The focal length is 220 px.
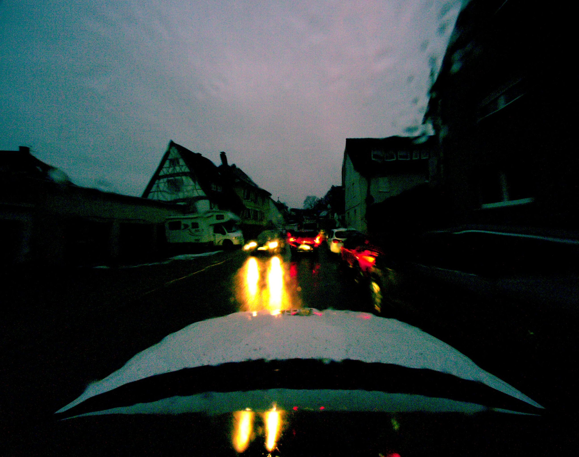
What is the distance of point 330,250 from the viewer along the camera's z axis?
1101cm

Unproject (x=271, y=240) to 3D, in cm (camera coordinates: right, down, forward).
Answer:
(-139, 82, 1336)

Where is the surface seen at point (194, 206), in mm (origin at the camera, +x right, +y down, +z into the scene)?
(-10257, -2087, 22484)

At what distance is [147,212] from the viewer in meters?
15.8

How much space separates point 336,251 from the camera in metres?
10.8

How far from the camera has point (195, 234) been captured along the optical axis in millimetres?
16151

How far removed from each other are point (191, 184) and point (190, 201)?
173cm

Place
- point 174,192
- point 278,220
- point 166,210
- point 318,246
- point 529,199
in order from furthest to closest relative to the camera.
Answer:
point 278,220 > point 174,192 > point 166,210 > point 318,246 > point 529,199

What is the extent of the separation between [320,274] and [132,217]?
13994 mm

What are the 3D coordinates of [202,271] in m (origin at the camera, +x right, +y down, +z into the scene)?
(-3.41, 1.63, 8.06)

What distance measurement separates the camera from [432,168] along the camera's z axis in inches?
406

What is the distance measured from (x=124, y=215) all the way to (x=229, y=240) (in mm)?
6690

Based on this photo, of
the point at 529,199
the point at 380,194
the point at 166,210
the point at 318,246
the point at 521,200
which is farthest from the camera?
the point at 380,194

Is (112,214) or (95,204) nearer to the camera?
(95,204)

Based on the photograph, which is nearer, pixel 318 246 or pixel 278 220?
pixel 318 246

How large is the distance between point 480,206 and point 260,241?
33.8 ft

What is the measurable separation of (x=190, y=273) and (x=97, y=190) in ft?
30.9

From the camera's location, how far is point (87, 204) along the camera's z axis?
11.7m

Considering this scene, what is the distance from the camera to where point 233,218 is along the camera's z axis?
16768 mm

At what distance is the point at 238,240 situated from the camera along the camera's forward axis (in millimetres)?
16367

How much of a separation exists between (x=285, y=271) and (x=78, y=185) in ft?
39.6

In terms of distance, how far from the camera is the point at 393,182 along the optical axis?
64.7 feet

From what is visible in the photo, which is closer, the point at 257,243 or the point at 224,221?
the point at 257,243
